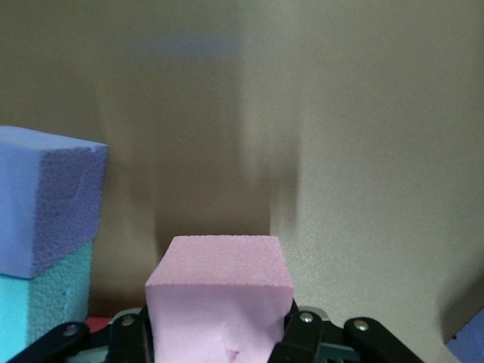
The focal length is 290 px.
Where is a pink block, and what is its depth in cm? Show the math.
Position in the image: (221, 290)
Endpoints: (147, 299), (292, 299)
Size in the image = 292 - 147 = 145 px
Real size ≈ 5.8 cm
Distance = focal length × real size / size in the image = 290 × 5.8 / 145 = 11.6 cm
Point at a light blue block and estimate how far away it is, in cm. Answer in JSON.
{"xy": [35, 304], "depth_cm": 13.7}
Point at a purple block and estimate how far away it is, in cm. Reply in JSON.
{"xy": [51, 173], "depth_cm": 13.0}
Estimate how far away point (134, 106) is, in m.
0.17
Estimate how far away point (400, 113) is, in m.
0.17
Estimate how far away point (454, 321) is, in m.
0.20
